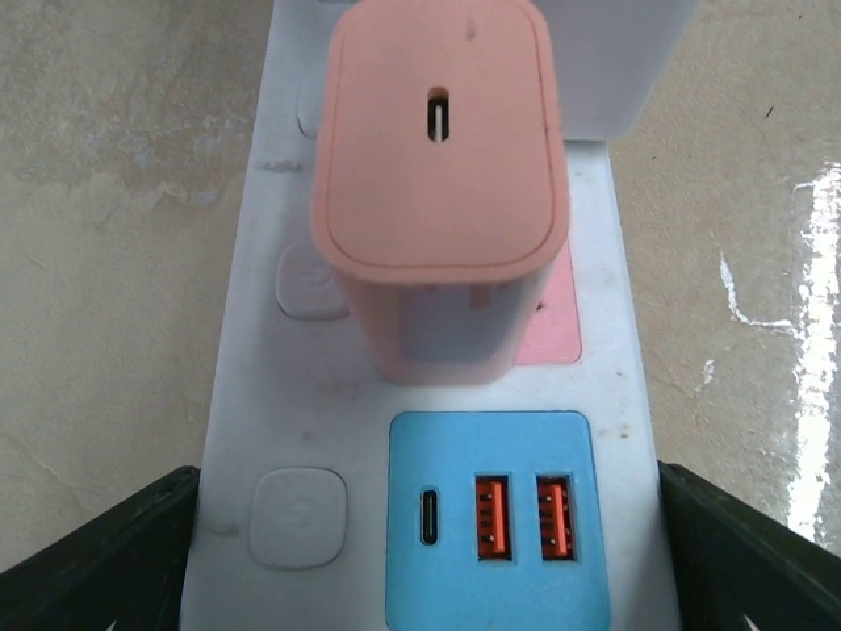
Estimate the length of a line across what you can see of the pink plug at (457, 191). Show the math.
True size ≈ 2.7 cm
Endpoints: (314, 191), (567, 191)
Apparent size = 567 − 314 = 253 px
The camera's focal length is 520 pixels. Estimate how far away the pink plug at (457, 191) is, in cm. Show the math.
Distance from the camera = focal length × true size ÷ apparent size = 520 × 2.7 ÷ 253 = 5.5 cm
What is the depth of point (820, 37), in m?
0.17
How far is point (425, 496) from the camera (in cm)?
8.4
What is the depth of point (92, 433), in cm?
18.6
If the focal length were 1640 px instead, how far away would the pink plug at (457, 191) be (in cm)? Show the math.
Distance from the camera = focal length × true size ÷ apparent size = 1640 × 2.7 ÷ 253 = 17.5 cm
